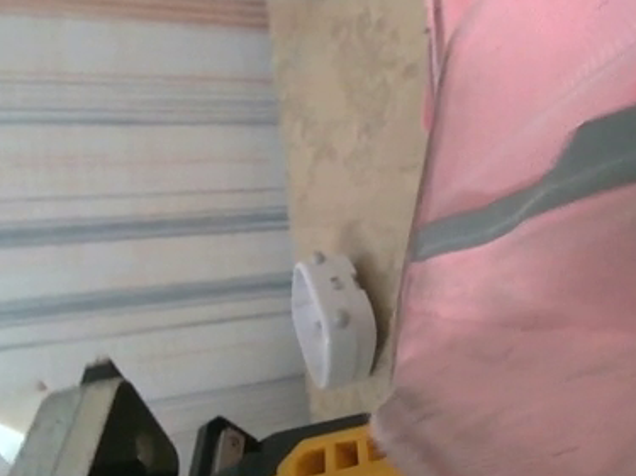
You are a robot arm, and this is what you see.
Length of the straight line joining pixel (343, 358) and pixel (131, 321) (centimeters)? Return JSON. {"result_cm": 29.6}
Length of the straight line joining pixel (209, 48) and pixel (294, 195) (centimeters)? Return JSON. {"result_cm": 19.5}
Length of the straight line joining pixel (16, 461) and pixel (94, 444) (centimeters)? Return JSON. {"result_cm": 2.2}
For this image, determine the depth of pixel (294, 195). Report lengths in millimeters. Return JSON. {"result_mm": 670}
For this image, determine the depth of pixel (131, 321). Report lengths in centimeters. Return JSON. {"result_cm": 70.2}
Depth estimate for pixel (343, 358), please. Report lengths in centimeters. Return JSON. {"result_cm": 49.0}
